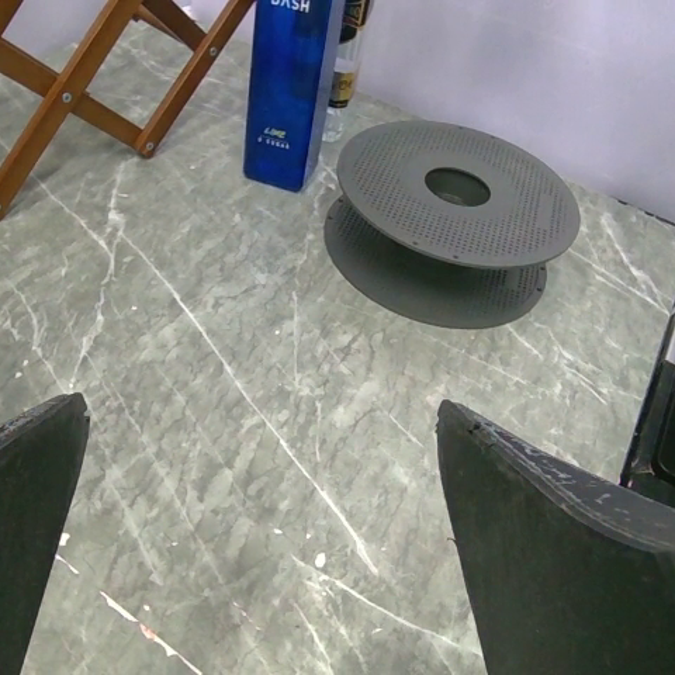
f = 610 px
[request] If you cut the picture in two and binned the half without the grey spool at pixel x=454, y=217, which half, left or right, did you bin?
(1) left
(2) right
[reply] 1
[request] Sharing only one half of the picture, right or left, which half would mostly show the grey spool?
(1) right
(2) left
[reply] 1
